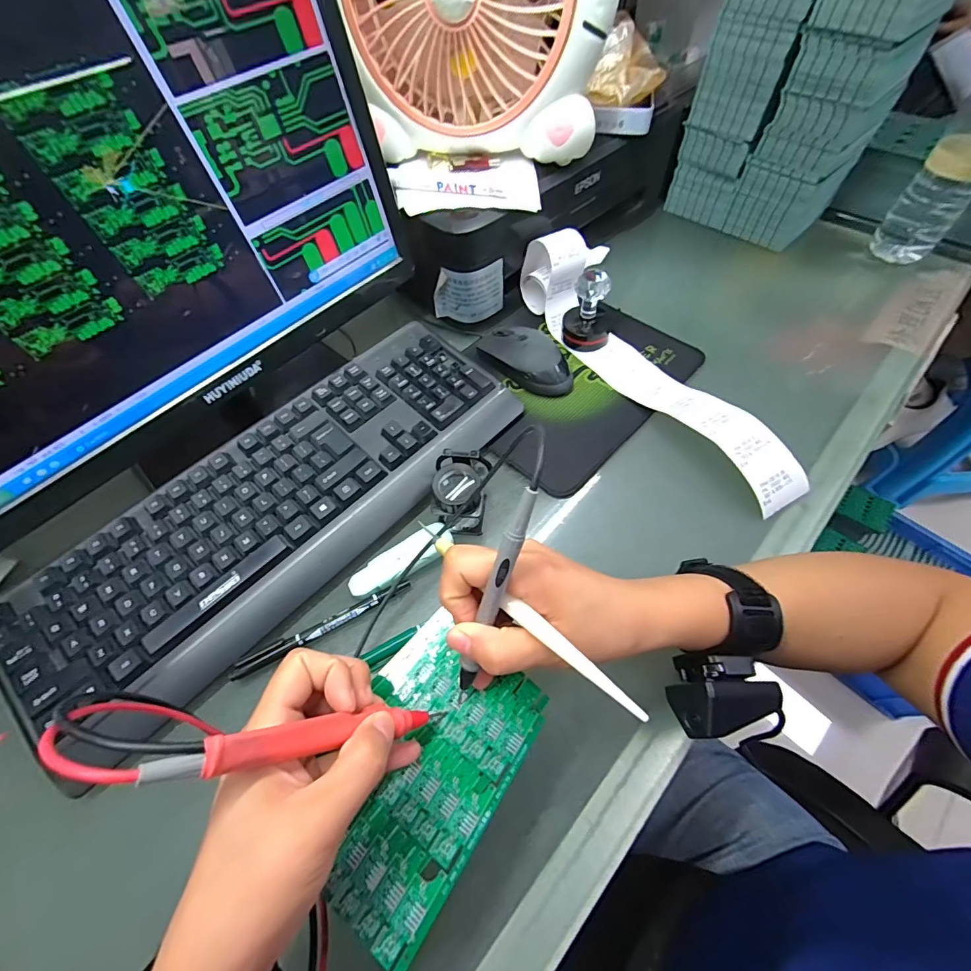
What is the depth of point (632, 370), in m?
0.388
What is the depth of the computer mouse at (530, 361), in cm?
45.4
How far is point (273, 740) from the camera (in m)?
0.194
